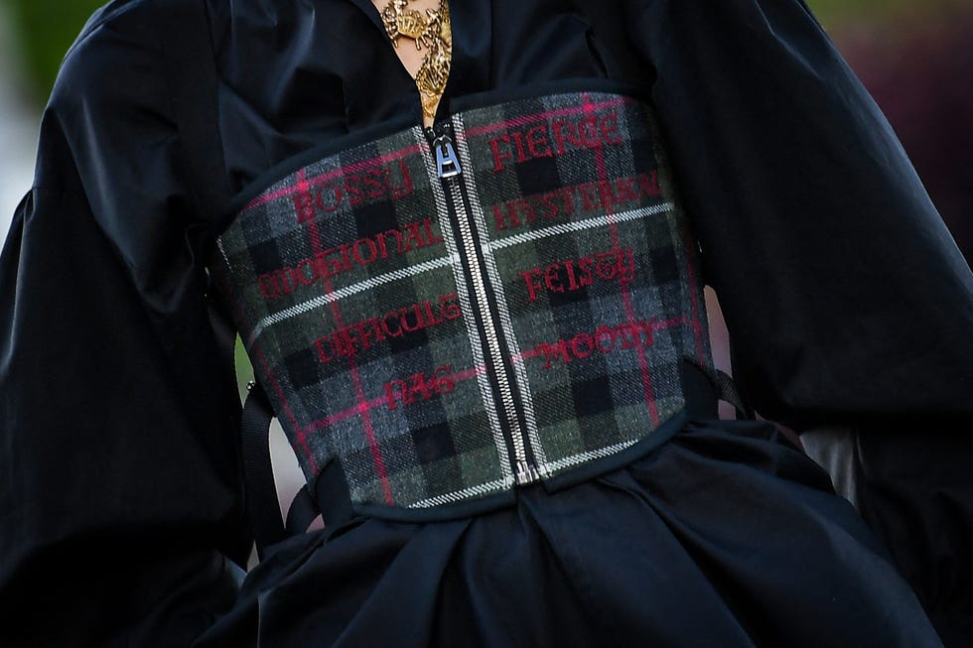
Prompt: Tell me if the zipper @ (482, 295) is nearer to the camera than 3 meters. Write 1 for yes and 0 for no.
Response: 1

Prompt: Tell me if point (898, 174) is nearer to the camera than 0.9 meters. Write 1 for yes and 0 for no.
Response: 0

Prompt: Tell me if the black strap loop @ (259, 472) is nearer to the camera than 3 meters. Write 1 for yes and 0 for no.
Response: 1

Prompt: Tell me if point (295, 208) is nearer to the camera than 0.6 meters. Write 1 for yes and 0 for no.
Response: 0

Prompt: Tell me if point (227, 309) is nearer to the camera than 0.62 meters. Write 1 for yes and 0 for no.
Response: 0

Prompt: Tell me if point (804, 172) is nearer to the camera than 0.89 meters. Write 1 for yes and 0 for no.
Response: 0

